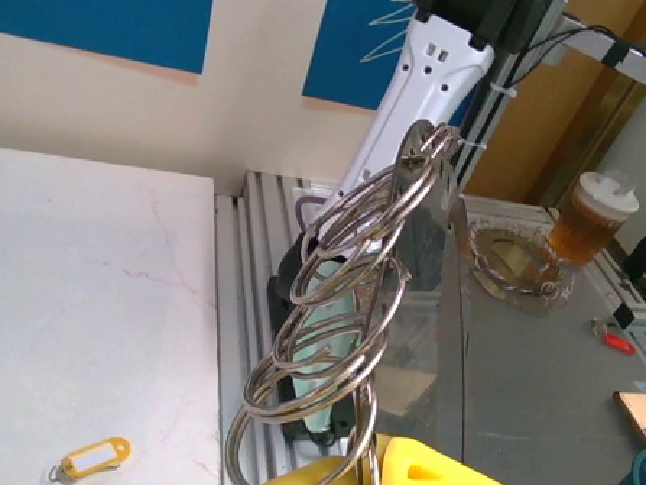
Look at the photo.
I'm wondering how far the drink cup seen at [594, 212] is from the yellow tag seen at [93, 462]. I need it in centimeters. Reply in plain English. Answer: Best guess: 68.0 centimetres.
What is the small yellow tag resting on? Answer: The white marbled surface
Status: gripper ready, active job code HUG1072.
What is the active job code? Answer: HUG1072
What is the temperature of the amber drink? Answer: I can't tell the drink's temperature from the photo.
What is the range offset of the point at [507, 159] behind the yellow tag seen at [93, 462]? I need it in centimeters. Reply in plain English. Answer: Roughly 68.4 centimetres farther from the camera.
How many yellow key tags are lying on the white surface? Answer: There is one yellow key tag on the white surface.
